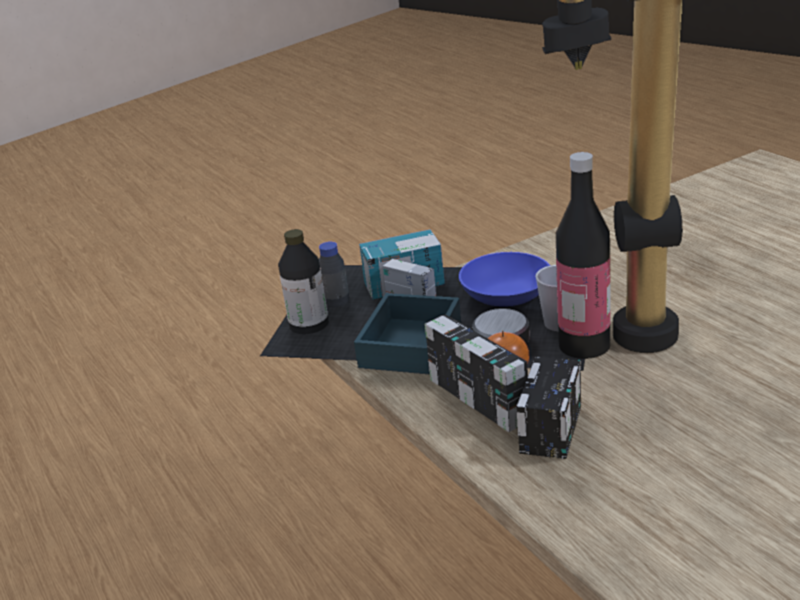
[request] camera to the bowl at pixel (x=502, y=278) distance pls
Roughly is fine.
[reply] Around 1.7 m.
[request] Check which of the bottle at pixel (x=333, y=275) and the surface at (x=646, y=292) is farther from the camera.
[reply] The bottle at pixel (x=333, y=275).
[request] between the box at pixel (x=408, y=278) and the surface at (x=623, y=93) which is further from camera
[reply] The surface at (x=623, y=93).
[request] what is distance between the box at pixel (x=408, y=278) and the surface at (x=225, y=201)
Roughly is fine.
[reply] Around 2.2 m.
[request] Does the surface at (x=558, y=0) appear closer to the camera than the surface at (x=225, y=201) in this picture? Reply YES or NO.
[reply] YES.
